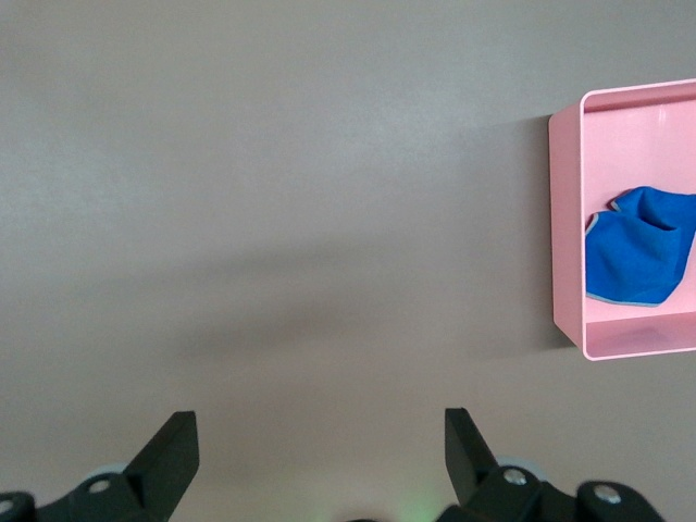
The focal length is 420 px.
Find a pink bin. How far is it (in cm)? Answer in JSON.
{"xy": [563, 239], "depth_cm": 55.2}
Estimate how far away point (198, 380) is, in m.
0.644
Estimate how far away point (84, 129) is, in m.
0.575
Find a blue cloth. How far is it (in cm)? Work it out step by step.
Pixel: (642, 261)
Opposite edges: (635, 305), (643, 188)
Size in the image = sqrt((643 - 635)^2 + (305 - 188)^2) = 117 px
Physical size: about 16.5 cm
Distance = focal length * physical size / size in the image = 420 * 16.5 / 117 = 59.2 cm
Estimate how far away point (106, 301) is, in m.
0.623
